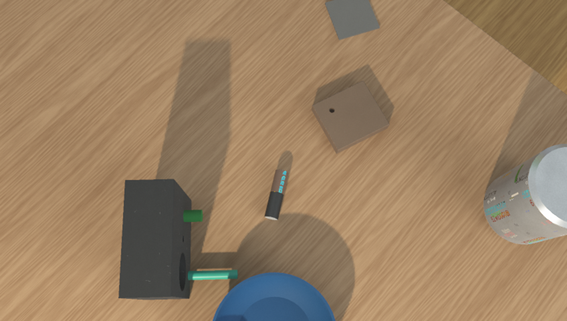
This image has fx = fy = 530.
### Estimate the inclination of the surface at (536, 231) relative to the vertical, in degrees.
roughly 0 degrees

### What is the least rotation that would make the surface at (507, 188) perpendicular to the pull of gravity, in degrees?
roughly 90 degrees

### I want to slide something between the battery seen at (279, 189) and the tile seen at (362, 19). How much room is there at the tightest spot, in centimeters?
roughly 17 cm

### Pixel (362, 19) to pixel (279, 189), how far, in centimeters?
roughly 22 cm

